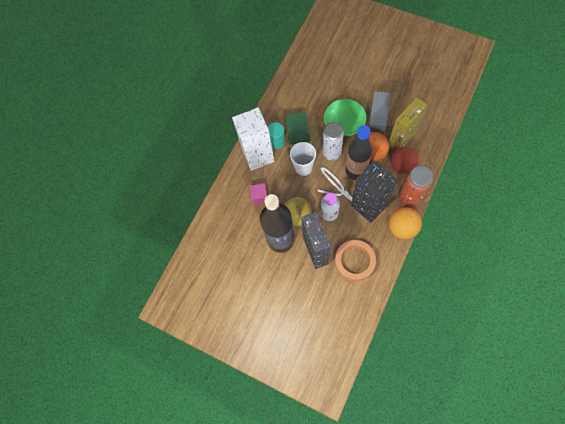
- the bottle at 330,207 distance from lens: 124 cm
- farther from lens, the bowl at 346,115 or the point at 528,225: The point at 528,225
- range to the point at 229,133: 235 cm
